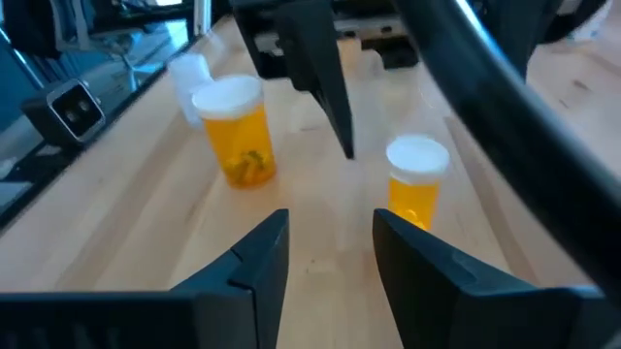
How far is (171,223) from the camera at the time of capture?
20.7cm

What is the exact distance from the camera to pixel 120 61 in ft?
9.43

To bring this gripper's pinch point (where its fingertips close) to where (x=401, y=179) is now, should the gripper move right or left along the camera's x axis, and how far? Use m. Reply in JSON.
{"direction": "right", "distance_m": 0.027}

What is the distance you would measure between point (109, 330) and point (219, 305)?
12 millimetres

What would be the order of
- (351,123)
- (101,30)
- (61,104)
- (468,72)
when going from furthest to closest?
(101,30)
(61,104)
(351,123)
(468,72)

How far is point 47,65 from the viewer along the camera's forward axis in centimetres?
251.2

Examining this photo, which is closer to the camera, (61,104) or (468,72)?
(468,72)

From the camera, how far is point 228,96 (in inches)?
7.52

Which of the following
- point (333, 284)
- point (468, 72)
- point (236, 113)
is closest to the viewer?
point (468, 72)

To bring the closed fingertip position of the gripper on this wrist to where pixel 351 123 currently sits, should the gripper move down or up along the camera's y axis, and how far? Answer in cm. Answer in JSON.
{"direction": "up", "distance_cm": 4.2}

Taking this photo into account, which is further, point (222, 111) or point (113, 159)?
point (113, 159)

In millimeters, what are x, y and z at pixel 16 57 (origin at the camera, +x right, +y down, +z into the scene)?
(-2151, -864, 2289)

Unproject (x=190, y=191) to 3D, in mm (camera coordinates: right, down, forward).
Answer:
(-88, 11, 229)

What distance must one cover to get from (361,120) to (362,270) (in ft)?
0.49

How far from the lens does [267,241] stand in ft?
0.26

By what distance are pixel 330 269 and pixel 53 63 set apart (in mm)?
3359

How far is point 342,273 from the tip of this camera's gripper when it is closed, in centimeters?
6.5

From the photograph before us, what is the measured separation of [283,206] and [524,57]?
5.87 inches

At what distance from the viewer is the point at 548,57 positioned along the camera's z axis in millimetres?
329

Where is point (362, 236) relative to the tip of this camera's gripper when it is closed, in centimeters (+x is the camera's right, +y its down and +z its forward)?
(1.8, 1.6, 7.4)

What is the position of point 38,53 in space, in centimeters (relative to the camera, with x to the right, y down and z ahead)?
(-172.4, -77.4, 198.0)

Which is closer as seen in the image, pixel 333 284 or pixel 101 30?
pixel 333 284

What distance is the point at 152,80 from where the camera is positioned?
0.40 m

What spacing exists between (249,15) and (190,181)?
12.8 centimetres

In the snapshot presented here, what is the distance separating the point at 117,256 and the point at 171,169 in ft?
0.27

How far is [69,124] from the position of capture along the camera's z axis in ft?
0.88

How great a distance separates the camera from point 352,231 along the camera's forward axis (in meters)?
0.19
